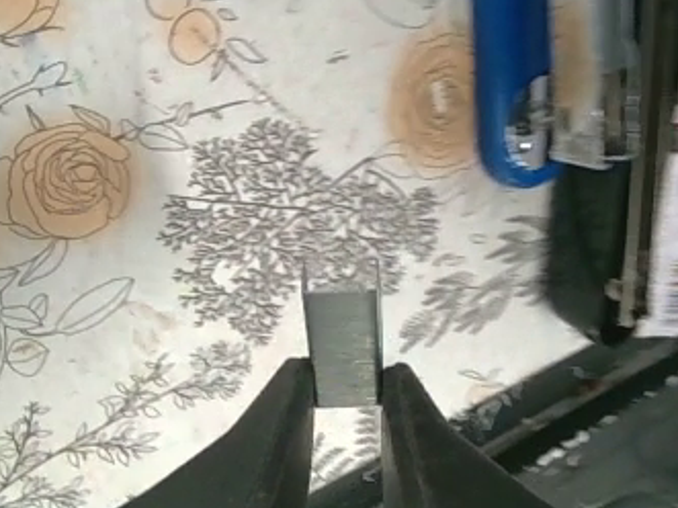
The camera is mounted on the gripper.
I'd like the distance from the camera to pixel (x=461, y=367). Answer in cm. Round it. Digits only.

26

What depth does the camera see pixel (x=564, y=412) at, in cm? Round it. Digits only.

33

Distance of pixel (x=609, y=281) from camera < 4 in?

no

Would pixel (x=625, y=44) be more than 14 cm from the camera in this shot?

yes

